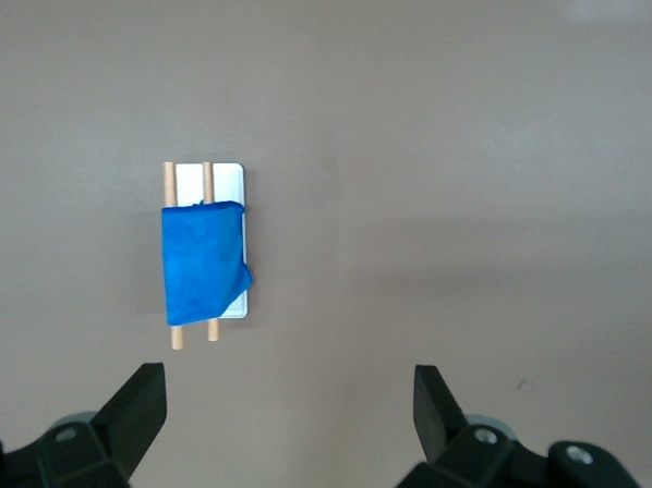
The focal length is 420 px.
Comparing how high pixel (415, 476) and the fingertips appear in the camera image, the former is lower.
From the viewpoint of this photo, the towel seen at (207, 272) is 55.3 cm away.
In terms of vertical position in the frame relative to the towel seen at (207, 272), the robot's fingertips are further down.
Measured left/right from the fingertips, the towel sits 13.2 cm to the left.
